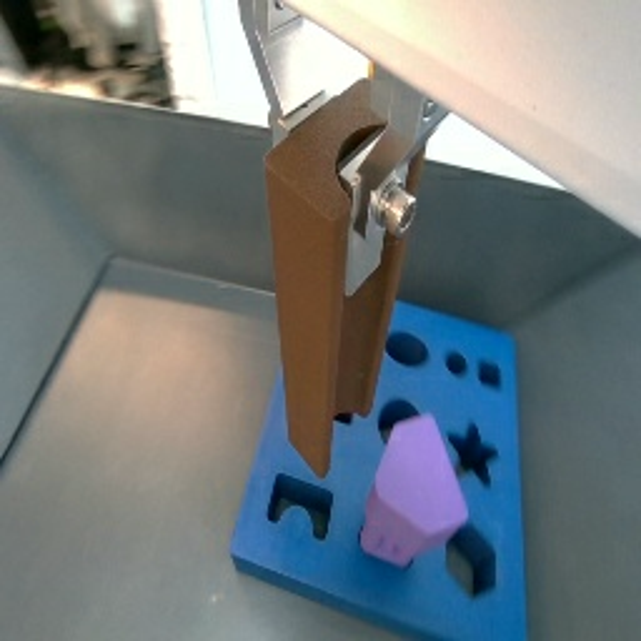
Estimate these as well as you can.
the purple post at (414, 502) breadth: 5.6 centimetres.
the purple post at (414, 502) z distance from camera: 22.9 centimetres.
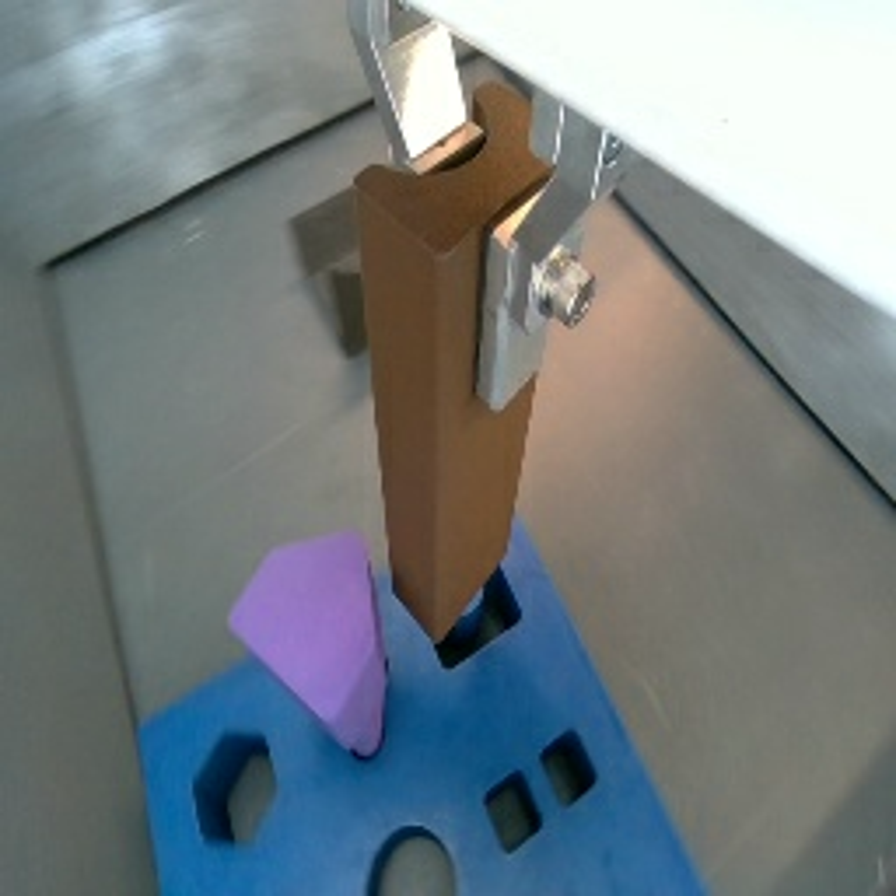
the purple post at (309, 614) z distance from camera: 20.8 centimetres.
